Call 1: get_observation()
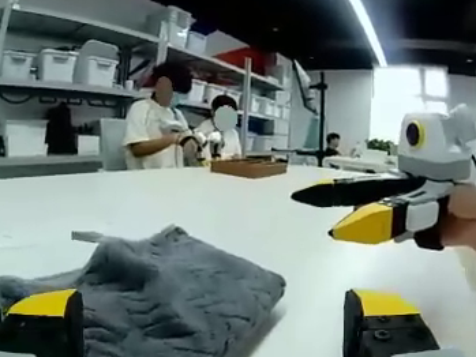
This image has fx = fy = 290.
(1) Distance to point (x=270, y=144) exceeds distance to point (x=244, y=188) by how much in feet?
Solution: 12.3
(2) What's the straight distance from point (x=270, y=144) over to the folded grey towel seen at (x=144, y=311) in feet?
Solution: 15.2
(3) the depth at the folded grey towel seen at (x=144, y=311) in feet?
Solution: 0.6
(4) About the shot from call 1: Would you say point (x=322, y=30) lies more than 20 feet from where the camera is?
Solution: No
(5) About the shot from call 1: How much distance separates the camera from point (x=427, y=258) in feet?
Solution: 1.4
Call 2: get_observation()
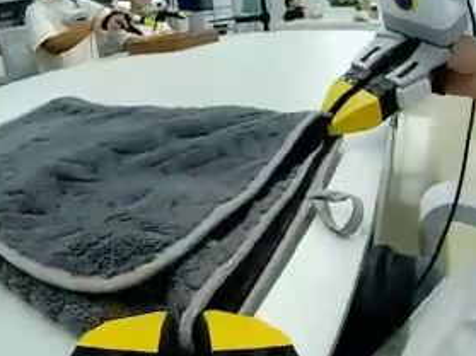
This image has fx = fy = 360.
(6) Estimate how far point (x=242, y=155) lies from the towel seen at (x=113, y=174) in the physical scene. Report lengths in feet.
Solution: 0.3
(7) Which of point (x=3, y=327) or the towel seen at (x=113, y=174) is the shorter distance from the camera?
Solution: point (x=3, y=327)
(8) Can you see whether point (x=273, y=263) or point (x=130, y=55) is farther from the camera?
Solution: point (x=130, y=55)
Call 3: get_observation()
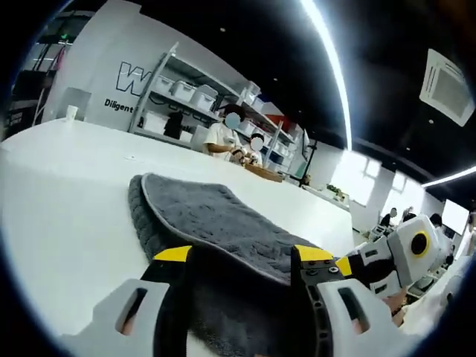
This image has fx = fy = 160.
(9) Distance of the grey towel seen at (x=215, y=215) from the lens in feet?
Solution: 0.8
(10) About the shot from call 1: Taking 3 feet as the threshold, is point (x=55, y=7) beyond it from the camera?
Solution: Yes
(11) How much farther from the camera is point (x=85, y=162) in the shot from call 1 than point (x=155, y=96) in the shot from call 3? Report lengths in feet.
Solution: 1.3
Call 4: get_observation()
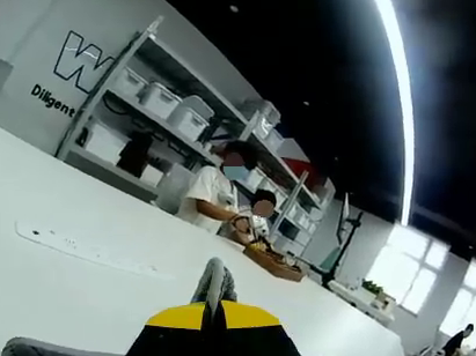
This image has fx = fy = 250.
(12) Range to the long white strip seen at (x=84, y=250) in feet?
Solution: 1.0
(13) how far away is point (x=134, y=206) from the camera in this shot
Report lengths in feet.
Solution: 2.6
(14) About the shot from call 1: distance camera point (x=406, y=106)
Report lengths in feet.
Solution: 15.7
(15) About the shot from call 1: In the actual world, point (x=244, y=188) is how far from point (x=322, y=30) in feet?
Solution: 13.8
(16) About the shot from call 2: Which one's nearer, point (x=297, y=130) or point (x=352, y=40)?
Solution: point (x=297, y=130)
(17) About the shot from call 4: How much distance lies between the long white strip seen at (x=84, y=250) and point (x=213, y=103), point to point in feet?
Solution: 8.0
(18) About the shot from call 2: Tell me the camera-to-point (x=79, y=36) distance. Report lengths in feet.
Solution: 4.5
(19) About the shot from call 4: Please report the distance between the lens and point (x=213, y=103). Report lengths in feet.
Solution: 8.4
